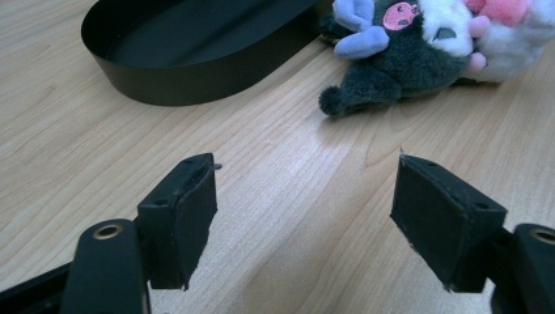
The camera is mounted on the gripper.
(1) How much distance lies between the plush doll at pixel (419, 39) and the spot at (62, 198), point to point?
Options: 0.05 meters | 0.10 meters | 0.21 meters
Solution: 0.21 meters
(2) Determine whether the plush doll at pixel (419, 39) is positioned farther from the camera than the spot at (33, 49).
Options: No | Yes
Solution: No
(3) What is the Euclidean distance between the spot at (132, 80) and the spot at (259, 283)?
Options: 0.10 meters | 0.14 meters
Solution: 0.14 meters
